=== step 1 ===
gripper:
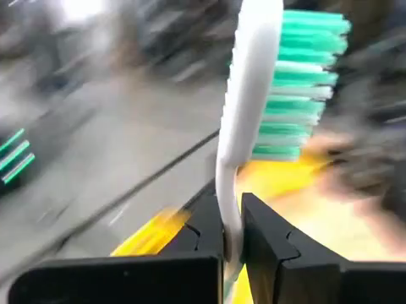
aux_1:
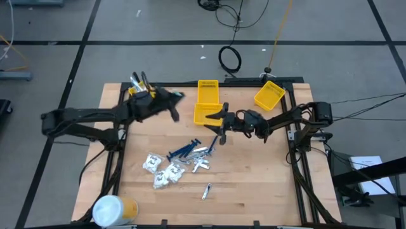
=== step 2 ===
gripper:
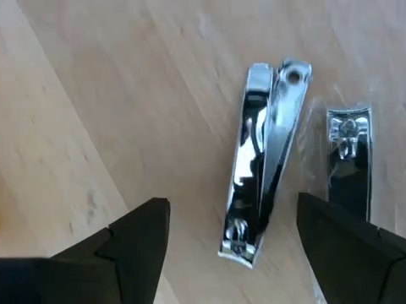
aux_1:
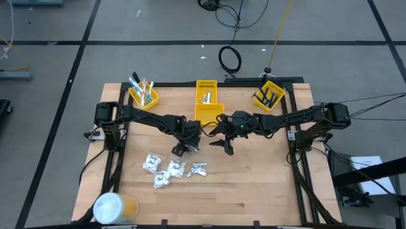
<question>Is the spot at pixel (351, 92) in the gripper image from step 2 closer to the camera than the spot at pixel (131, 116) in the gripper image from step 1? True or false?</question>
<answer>true</answer>
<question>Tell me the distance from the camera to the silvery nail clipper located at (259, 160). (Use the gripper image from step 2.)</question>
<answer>0.10 metres</answer>
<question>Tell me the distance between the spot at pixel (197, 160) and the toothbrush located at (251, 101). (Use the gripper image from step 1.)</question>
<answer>2.31 metres</answer>
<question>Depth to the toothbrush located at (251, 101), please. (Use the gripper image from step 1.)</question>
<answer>0.06 metres</answer>
